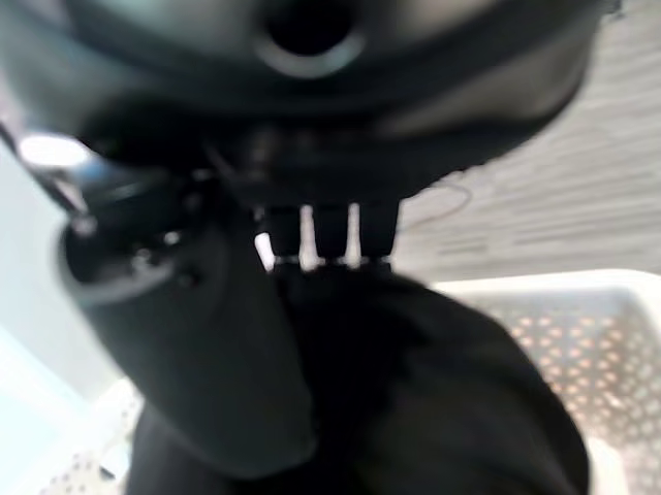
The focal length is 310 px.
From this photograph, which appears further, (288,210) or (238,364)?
(288,210)

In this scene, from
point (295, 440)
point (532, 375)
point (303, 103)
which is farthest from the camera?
point (532, 375)

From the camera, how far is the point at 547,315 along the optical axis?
0.176 metres

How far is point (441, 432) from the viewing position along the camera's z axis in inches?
2.93

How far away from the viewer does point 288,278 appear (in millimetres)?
101

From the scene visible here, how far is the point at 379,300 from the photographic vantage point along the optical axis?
0.097m

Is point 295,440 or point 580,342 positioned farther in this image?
point 580,342

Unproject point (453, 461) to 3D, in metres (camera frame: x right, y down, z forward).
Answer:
(0.029, 0.047, 0.072)

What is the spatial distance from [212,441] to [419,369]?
54mm

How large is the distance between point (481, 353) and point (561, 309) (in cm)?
11.3

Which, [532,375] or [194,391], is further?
[532,375]

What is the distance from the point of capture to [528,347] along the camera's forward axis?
7.49 inches

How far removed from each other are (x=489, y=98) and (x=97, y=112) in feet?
0.194

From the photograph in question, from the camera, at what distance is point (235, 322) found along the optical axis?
0.060 meters

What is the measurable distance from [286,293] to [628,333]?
18.0 cm

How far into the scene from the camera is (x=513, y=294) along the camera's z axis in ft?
0.589

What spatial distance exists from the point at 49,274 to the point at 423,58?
0.314m

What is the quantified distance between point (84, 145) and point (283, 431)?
67 mm

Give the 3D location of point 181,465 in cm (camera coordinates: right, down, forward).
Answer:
(-3.5, 4.9, 7.3)

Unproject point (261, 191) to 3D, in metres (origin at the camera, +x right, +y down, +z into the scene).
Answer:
(-0.013, -0.013, 0.061)

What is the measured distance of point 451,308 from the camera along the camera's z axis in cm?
10.3

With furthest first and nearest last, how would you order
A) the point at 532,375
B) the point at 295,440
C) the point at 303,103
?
1. the point at 532,375
2. the point at 295,440
3. the point at 303,103

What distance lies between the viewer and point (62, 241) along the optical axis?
5.2 centimetres
